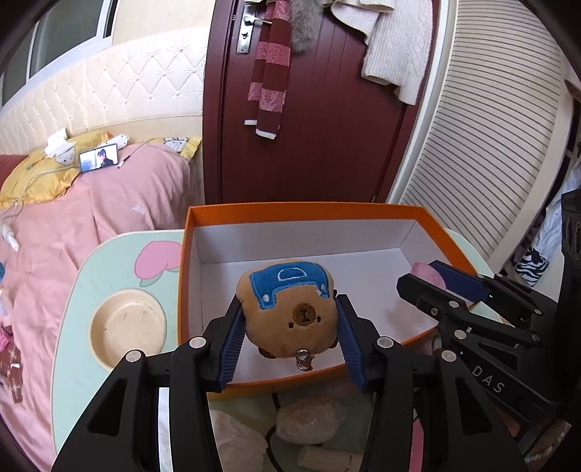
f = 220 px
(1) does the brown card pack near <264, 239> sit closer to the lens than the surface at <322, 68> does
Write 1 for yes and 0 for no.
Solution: This photo doesn't show any brown card pack.
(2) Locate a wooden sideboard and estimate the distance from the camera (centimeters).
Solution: I can't answer that: there isn't a wooden sideboard in the photo.
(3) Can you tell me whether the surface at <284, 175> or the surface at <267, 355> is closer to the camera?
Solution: Pretty sure it's the surface at <267, 355>.
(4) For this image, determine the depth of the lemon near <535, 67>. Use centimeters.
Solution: I don't see the lemon anywhere in the frame.
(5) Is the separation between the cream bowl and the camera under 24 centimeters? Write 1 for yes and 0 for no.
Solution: 1
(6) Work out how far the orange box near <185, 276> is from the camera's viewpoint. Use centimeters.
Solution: Approximately 12.2 centimeters.
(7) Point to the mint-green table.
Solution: <109, 261>
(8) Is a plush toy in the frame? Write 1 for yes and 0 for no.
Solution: 1
